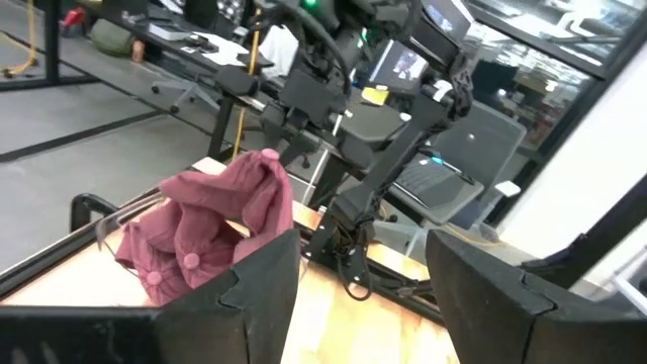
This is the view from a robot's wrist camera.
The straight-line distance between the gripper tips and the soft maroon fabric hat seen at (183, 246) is 346 millimetres.
